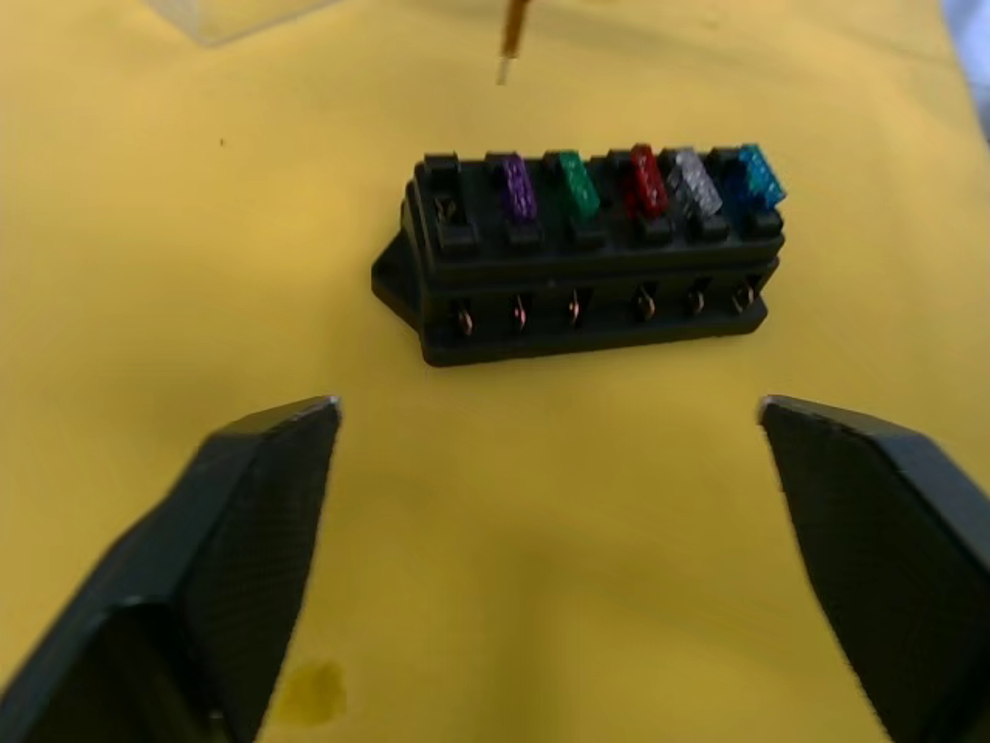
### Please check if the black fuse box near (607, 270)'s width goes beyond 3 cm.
Yes.

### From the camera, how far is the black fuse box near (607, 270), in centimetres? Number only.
14.3

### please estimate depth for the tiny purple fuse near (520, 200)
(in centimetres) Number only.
13.7

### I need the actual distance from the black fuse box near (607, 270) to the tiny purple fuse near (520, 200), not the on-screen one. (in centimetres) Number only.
2.6

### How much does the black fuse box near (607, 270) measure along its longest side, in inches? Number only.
4.1

